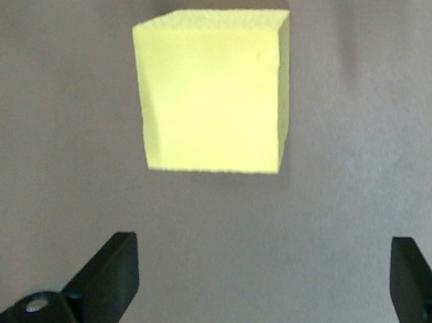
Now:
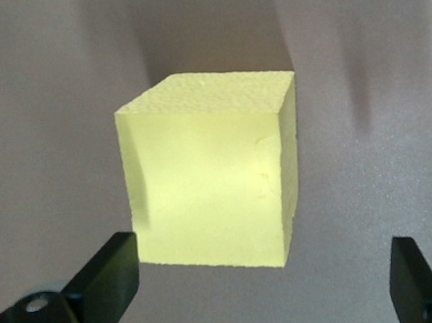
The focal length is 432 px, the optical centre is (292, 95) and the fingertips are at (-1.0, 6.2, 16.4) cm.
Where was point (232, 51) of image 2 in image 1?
out of view
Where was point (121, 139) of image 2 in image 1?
[137, 53]
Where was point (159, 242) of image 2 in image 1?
[166, 149]
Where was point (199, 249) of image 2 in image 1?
[202, 155]
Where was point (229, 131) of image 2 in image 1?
[234, 46]
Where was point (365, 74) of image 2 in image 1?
[353, 15]
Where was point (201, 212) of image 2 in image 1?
[206, 120]
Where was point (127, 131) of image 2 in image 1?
[142, 45]
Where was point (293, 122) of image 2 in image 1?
[288, 54]
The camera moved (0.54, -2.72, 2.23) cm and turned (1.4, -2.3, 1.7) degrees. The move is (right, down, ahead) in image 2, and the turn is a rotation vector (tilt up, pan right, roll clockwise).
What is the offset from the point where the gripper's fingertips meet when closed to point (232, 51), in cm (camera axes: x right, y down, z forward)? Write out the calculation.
Match in image 1: out of view, so can't triangulate
Depth: about 20.1 cm
Right of the camera = (x - centre x) * depth / focal length = (232 - 292) * 20.1 / 432 = -2.8 cm
Down from the camera = (y - centre y) * depth / focal length = (51 - 95) * 20.1 / 432 = -2.0 cm
From the fingertips = (right, down, depth) - fingertips = (-2.8, -2.0, 20.1) - (-1.0, 6.2, 16.4) = (-1.8, -8.2, 3.7) cm
Between the fingers? no
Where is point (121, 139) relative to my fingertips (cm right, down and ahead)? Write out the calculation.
Match in image 1: (137, 53)
Lens distortion: small
With the camera's turn undone = (137, 53) rotated by (-1.4, 2.3, -1.7) degrees = (156, 68)
Disparity in y = 68 - 139 = -71 px
Pixels from centre = 68 - 95 = -27 px
Depth = (focal length * move down - pixels from centre * move ahead) / disparity = (432 * (-2.72) - (-27) * 2.23) / (-71) = (-1175.04 - (-60.21)) / (-71) = -1114.83 / (-71) = 15.7 cm
Right of the camera = (x - centre x) * depth / focal length = (121 - 292) * 15.7 / 432 = -6.2 cm
Down from the camera = (y - centre y) * depth / focal length = (139 - 95) * 15.7 / 432 = 1.6 cm
From the fingertips = (right, down, depth) - fingertips = (-6.2, 1.6, 15.7) - (-1.0, 6.2, 16.4) = (-5.2, -4.6, -0.7) cm
Between the fingers? no
